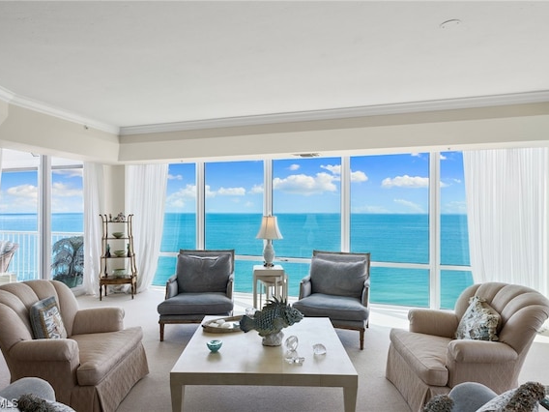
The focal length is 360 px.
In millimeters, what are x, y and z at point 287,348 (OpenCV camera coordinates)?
(93, 1030, 2631)

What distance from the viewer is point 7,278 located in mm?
5003

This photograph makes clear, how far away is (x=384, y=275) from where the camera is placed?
7681mm

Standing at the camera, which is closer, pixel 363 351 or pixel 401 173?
pixel 363 351

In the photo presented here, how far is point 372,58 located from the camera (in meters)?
2.96

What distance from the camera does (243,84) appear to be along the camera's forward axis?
3555mm

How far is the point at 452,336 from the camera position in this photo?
9.80ft

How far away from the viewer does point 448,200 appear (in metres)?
5.55

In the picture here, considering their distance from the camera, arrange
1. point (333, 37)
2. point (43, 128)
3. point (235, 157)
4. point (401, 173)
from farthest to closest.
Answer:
point (401, 173) > point (235, 157) > point (43, 128) > point (333, 37)

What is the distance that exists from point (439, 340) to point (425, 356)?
40 cm

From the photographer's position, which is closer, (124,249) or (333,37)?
(333,37)

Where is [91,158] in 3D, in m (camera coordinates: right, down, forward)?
(-2.65, -0.69, 5.19)

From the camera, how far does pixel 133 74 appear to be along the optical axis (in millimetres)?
3249

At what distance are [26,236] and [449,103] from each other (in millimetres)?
6120

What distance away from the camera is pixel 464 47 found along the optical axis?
109 inches

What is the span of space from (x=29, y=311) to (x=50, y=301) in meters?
0.16

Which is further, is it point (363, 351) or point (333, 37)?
point (363, 351)

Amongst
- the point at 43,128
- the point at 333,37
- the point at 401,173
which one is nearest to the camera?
the point at 333,37

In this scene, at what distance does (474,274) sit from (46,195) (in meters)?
6.31

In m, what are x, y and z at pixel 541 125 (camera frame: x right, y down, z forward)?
(2.86, -0.86, 3.98)

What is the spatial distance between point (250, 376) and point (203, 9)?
2.28 meters

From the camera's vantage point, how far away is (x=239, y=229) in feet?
24.6

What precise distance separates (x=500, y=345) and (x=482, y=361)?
17 cm
